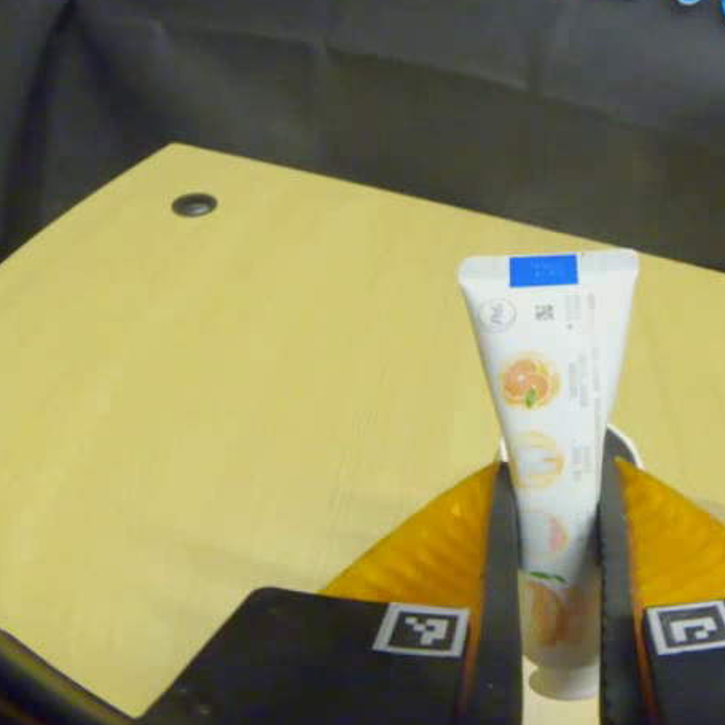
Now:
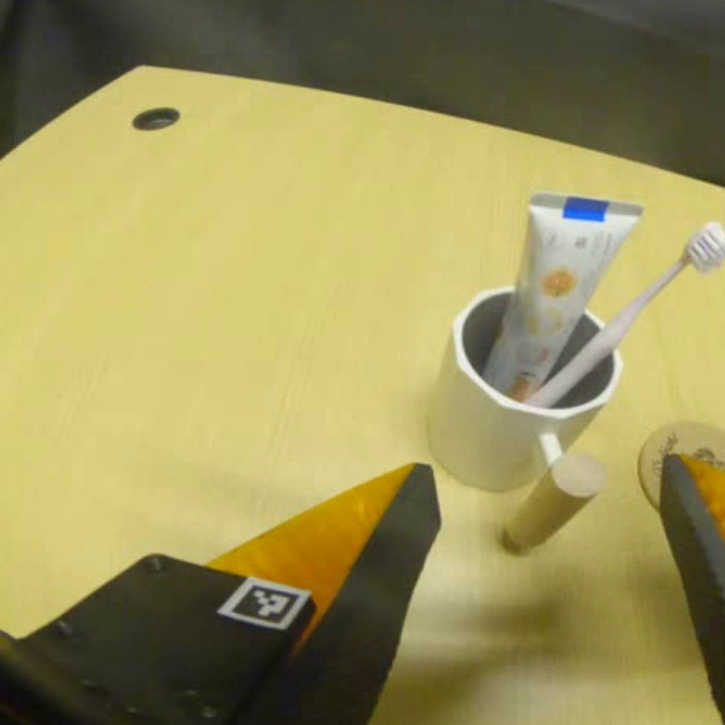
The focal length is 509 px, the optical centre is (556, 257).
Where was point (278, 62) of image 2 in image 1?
[307, 148]
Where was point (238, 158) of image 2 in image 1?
[276, 250]
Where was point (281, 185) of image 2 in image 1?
[320, 281]
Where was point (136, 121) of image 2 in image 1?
[174, 206]
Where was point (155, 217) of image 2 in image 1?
[200, 306]
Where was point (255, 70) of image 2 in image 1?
[285, 154]
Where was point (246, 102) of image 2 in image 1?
[279, 191]
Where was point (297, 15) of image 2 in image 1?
[326, 103]
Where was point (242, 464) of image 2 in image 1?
[300, 543]
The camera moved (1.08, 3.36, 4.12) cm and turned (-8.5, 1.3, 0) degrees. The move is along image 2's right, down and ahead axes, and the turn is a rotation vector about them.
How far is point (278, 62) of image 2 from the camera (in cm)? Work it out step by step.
Same point in image 1: (307, 148)
Lens distortion: too large to triangulate
Estimated depth ≈ 63.7 cm
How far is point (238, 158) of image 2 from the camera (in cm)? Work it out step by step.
Same point in image 1: (276, 250)
Lens distortion: too large to triangulate
Estimated depth ≈ 43.8 cm
